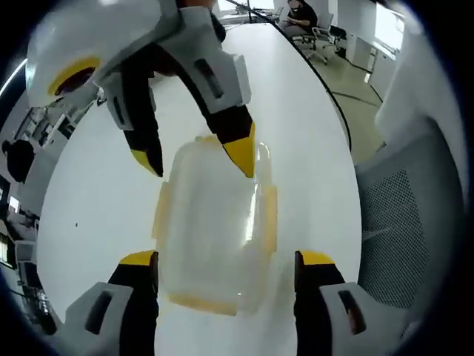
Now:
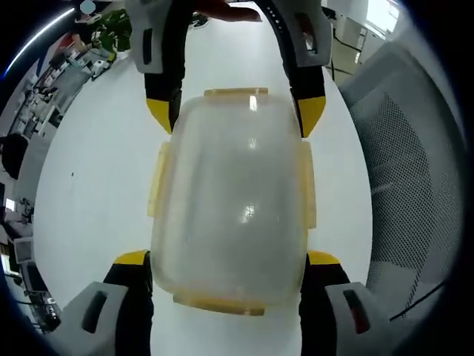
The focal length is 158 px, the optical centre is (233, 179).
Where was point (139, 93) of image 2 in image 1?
hidden
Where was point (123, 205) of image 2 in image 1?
hidden
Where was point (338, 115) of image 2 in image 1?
[348, 214]
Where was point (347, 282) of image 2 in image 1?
on the gripper
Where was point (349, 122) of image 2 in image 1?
[358, 220]
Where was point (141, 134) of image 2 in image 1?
[139, 216]
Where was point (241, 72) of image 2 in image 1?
hidden
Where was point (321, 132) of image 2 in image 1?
[323, 242]
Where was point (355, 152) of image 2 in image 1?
[354, 259]
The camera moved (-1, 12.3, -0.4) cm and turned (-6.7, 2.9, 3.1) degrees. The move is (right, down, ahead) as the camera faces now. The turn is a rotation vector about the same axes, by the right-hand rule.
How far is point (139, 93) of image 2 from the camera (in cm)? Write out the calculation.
Match in image 1: hidden, so can't triangulate
Depth: about 27.9 cm
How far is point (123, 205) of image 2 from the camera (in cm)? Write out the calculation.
Match in image 1: hidden, so can't triangulate
Depth: about 19.1 cm
